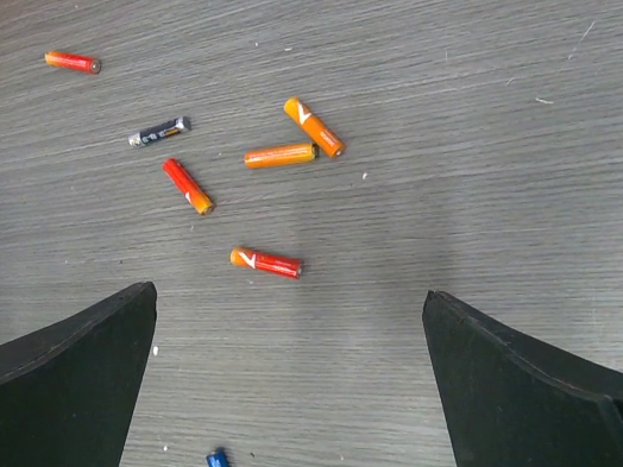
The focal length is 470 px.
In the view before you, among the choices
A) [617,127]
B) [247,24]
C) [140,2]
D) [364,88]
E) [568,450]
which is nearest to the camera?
[568,450]

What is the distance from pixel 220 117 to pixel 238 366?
153 millimetres

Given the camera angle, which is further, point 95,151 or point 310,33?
point 95,151

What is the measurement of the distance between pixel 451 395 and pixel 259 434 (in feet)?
0.587

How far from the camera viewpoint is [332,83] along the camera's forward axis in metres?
0.267

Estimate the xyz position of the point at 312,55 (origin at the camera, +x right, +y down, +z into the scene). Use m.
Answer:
(0.000, -0.103, 0.271)

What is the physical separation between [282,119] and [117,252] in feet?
0.469

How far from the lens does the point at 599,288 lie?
0.221 m

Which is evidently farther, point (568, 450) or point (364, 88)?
point (364, 88)

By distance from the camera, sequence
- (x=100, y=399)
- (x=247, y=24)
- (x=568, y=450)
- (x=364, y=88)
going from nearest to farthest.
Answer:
(x=568, y=450) → (x=100, y=399) → (x=364, y=88) → (x=247, y=24)

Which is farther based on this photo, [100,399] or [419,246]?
[419,246]

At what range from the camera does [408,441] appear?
0.244 meters

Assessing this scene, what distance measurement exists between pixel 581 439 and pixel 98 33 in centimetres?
36.0

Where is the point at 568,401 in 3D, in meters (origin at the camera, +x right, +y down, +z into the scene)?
(0.039, 0.026, 0.071)

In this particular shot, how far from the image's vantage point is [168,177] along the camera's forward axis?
0.299 meters

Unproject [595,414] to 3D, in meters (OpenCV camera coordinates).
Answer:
(0.040, 0.025, 0.066)

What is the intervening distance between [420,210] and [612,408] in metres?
0.190

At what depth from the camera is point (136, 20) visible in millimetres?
313

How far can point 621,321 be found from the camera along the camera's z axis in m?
0.217

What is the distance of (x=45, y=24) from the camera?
13.35 inches

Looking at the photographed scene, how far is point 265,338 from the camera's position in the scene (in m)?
0.272

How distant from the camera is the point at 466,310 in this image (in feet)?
0.396
